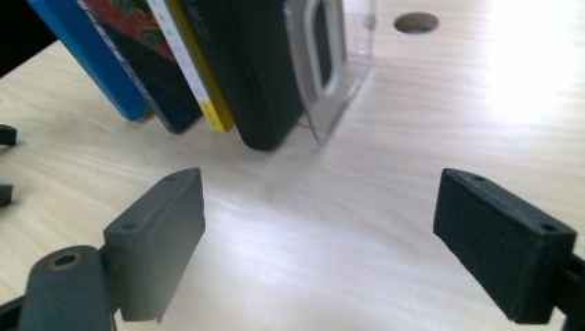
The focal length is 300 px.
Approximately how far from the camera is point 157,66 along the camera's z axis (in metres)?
0.255

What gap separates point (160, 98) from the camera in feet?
0.877

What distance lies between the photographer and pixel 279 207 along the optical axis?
0.742 feet

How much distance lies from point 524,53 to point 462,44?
2.14 inches

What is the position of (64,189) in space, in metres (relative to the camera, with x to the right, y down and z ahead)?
(-0.213, 0.023, 0.279)

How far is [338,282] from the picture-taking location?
18.6 centimetres

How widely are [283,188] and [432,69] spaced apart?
19.0 cm

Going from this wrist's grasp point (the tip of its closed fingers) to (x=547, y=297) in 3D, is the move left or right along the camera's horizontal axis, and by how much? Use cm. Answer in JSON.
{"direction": "right", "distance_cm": 4.8}

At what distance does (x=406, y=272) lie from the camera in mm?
183

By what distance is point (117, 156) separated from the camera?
0.293 metres

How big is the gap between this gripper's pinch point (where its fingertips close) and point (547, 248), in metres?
0.068

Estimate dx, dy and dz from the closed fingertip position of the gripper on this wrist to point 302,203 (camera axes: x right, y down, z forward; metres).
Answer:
(-0.001, 0.022, 0.112)

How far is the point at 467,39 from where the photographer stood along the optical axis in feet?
1.021

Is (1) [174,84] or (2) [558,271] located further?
(1) [174,84]

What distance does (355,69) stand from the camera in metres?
0.305

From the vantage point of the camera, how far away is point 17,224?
0.861ft

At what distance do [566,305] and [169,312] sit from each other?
0.655 feet

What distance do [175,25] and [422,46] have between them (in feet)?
0.812

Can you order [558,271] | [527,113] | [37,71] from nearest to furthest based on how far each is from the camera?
[558,271]
[527,113]
[37,71]

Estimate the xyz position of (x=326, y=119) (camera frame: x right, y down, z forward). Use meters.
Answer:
(0.031, -0.041, 0.268)

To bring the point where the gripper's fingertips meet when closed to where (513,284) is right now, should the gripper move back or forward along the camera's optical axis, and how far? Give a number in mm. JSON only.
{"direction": "back", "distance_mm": 44}

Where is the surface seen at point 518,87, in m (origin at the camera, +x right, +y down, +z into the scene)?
(0.196, -0.067, 0.258)

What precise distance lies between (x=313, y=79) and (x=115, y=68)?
0.201 metres

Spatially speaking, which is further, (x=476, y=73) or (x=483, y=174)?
(x=476, y=73)

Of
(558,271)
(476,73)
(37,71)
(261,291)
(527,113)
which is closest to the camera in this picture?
(558,271)

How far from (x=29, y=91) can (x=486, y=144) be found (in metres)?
0.544

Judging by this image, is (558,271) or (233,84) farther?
(233,84)
